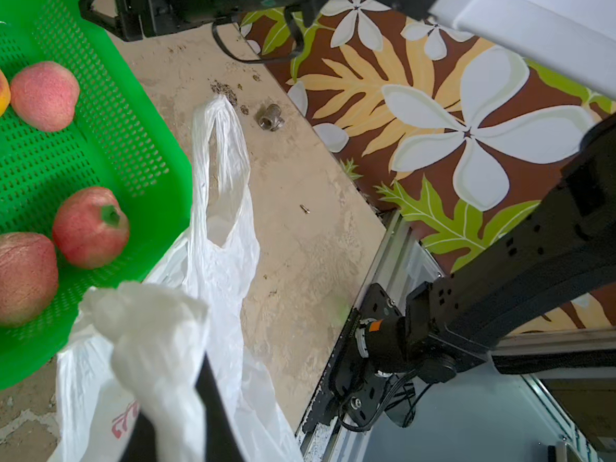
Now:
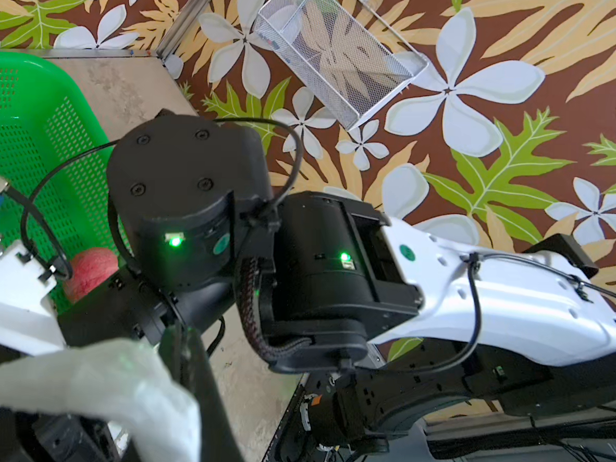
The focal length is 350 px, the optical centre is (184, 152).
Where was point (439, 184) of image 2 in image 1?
[545, 68]
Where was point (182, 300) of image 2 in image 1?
moved
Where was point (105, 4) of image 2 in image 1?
out of view
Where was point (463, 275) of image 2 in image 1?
moved
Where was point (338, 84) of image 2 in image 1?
out of view
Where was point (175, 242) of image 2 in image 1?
moved
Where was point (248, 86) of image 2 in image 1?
out of view
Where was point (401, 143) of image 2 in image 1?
hidden
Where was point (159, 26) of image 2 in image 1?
out of view
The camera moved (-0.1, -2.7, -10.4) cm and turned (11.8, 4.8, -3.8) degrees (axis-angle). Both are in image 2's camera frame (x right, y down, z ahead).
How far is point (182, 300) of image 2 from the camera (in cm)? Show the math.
In image 1: it moved, so can't triangulate
Estimated depth ≈ 18.3 cm
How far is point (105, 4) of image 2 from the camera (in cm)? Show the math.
In image 1: out of view, so can't triangulate
Estimated depth ≈ 71.8 cm
